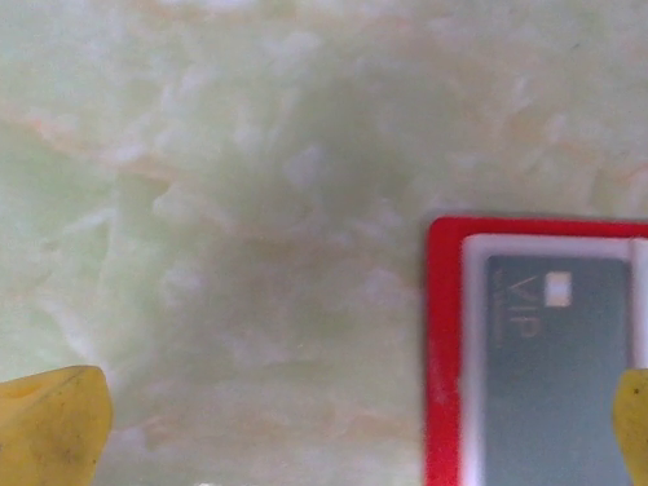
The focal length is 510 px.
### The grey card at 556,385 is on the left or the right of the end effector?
Right.

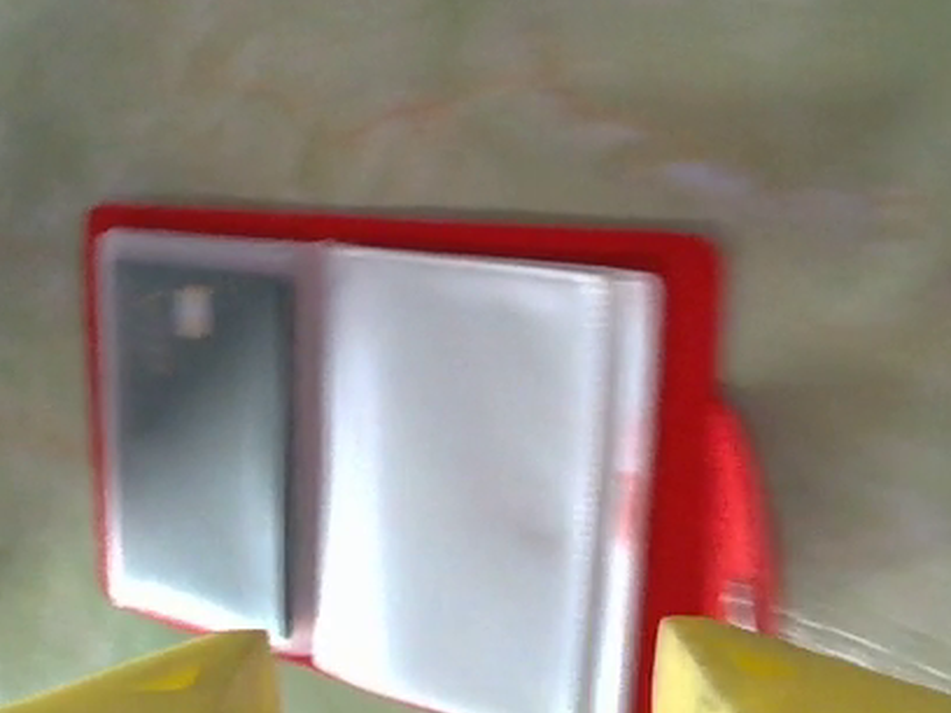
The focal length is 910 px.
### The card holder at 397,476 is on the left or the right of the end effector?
Left.

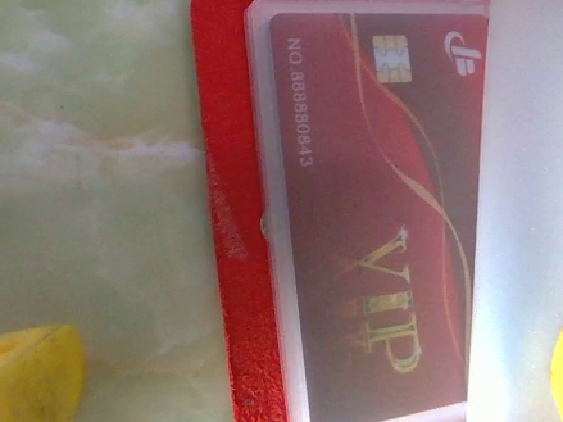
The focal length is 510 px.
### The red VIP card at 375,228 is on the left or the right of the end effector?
Right.

